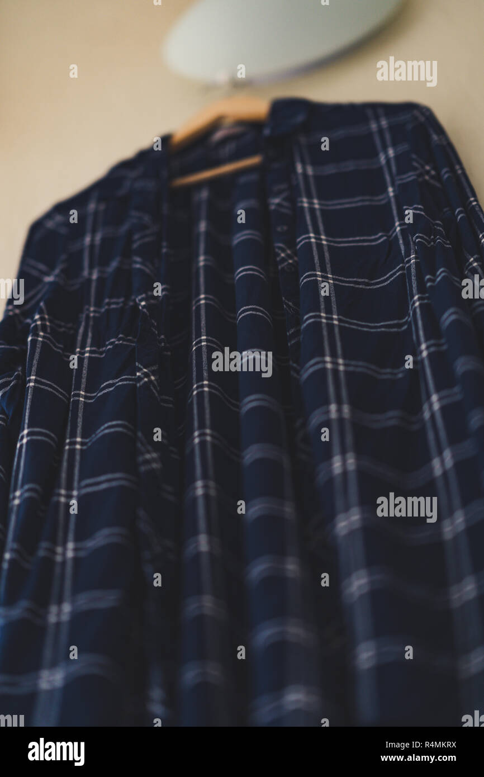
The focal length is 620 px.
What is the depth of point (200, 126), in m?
1.201
